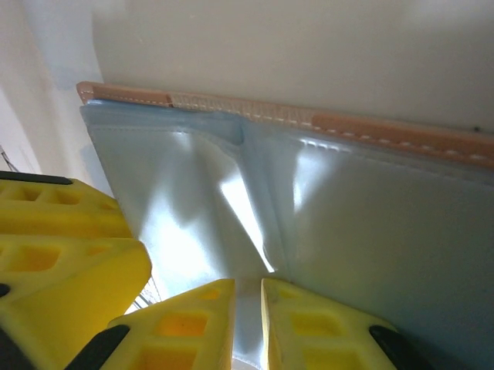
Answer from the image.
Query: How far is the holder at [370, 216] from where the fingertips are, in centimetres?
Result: 5.1 cm
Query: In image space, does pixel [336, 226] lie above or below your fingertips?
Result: above
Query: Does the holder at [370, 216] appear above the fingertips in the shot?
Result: yes
